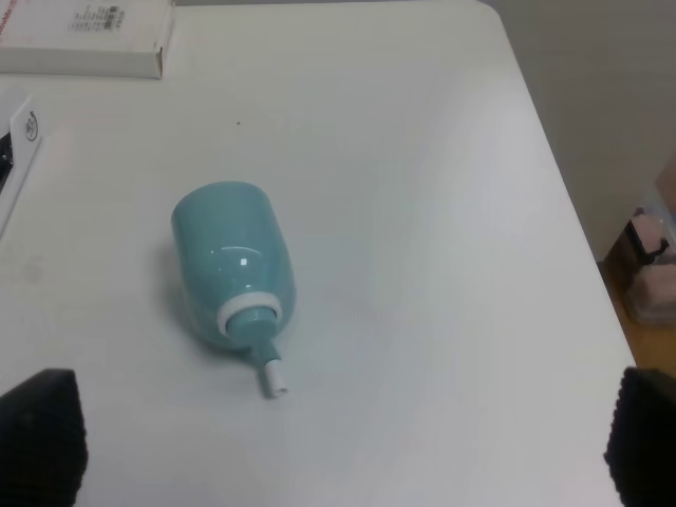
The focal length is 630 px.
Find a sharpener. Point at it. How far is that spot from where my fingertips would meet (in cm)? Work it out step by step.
Where the fingertips would meet: at (360, 420), depth: about 12.0 cm
Sharpener: at (229, 270), depth: about 34.2 cm
Ahead = object depth - fingertip depth = 34.2 - 12.0 = 22.2 cm
Right of the fingertips: about -6.1 cm
Down from the fingertips: about -2.3 cm
Straight-line distance = sqrt(ahead^2 + right^2 + down^2) = sqrt(22.2^2 + (-6.1)^2 + (-2.3)^2) = 23.1 cm
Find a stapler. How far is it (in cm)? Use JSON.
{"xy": [16, 158], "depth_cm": 46.8}
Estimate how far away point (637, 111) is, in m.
0.99
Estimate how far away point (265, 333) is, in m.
0.35
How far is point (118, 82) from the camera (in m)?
0.56
